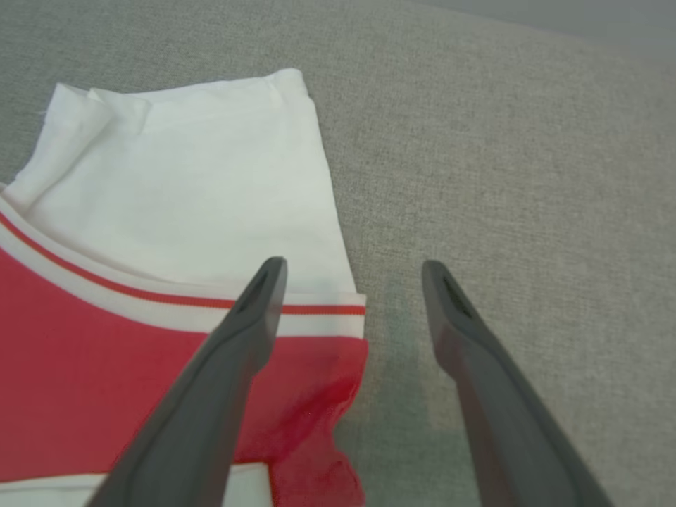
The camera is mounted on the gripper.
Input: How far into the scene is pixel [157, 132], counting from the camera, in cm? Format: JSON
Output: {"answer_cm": 15.6}
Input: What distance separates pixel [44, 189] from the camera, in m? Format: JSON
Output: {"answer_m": 0.140}
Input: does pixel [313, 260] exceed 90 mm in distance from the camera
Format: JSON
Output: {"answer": true}
